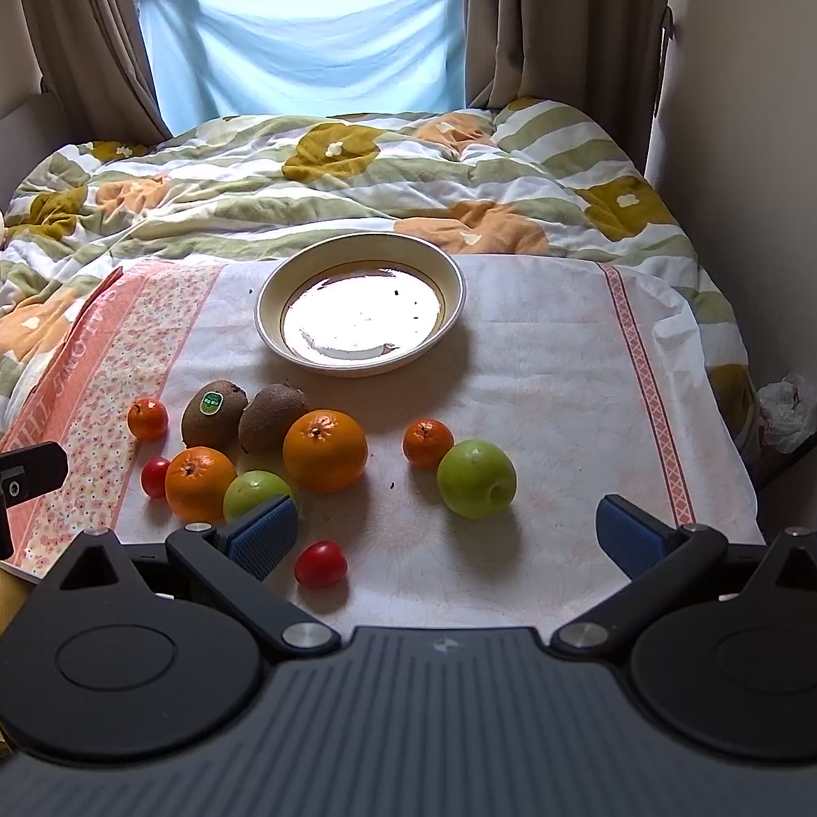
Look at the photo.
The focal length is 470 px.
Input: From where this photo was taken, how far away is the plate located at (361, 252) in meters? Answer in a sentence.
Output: From the look of it, the plate located at (361, 252) is 0.498 meters from the camera.
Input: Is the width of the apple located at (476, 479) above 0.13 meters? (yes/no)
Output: No.
